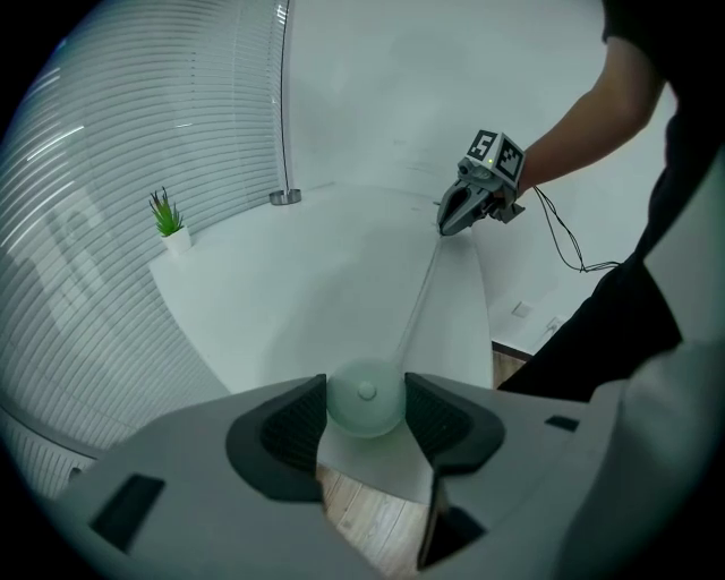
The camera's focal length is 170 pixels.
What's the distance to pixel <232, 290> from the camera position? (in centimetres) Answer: roughly 19.0 centimetres
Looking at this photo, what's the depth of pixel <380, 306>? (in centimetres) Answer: roughly 18.0 centimetres
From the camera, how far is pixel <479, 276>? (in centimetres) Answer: roughly 22.8 centimetres
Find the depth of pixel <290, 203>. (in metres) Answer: roughly 0.488 metres
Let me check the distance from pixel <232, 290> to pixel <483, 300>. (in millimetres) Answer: roughly 320 millimetres
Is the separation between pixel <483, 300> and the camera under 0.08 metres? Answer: no
